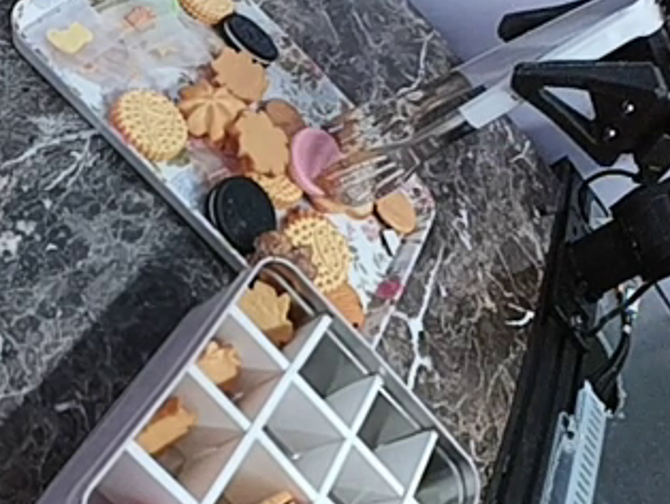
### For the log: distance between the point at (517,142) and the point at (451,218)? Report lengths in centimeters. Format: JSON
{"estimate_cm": 25}

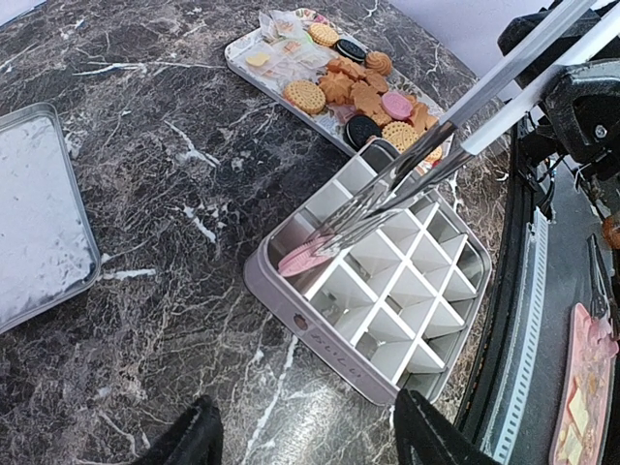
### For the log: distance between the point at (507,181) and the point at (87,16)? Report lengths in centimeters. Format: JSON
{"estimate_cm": 67}

